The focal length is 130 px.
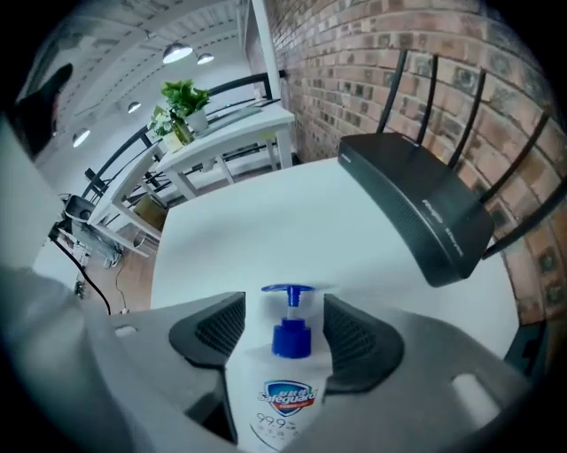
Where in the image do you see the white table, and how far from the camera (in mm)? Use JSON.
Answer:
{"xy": [249, 231], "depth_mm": 165}

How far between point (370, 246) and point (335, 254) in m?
0.042

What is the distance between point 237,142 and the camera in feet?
1.459

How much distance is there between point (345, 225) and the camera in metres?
0.150

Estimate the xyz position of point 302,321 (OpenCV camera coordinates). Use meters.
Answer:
(0.014, 0.070, 0.089)

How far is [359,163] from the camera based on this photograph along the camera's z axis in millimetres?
159

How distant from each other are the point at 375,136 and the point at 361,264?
0.216 metres

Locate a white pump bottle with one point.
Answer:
(285, 390)

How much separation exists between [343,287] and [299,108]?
128.6 cm

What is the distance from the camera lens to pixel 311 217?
16.3cm

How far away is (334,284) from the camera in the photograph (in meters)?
0.119

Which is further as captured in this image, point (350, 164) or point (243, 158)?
point (243, 158)

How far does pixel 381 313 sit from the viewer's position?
0.097 m

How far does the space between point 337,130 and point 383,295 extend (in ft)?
2.367

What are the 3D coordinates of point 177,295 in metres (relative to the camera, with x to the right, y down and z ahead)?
(-0.132, 0.083, 0.131)

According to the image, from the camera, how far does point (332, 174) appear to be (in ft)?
0.654

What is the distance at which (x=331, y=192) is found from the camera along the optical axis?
0.591 feet

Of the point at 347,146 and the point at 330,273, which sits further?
the point at 347,146

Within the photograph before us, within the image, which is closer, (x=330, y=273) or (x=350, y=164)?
(x=330, y=273)
